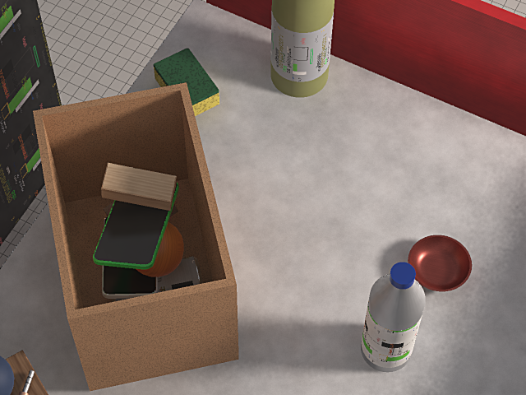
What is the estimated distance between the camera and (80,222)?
5.680 feet

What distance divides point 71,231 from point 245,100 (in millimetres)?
333

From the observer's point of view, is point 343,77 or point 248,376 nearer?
point 248,376

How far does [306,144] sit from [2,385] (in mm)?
606

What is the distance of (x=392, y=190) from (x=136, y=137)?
382 millimetres

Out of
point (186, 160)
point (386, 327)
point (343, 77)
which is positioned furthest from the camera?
point (343, 77)

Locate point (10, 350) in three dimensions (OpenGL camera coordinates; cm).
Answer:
(-33.7, -20.3, -163.4)

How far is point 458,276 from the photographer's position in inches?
66.37

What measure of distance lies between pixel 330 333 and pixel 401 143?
32.6 cm

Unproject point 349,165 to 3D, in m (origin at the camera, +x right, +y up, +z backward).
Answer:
(0.126, 0.046, -1.785)

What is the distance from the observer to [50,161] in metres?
1.55

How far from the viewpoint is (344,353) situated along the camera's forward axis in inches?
64.32

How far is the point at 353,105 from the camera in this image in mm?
1840

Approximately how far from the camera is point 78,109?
156.7 cm

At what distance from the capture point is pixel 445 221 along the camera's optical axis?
5.702 ft

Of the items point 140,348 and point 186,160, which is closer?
point 140,348

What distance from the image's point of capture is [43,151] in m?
1.53
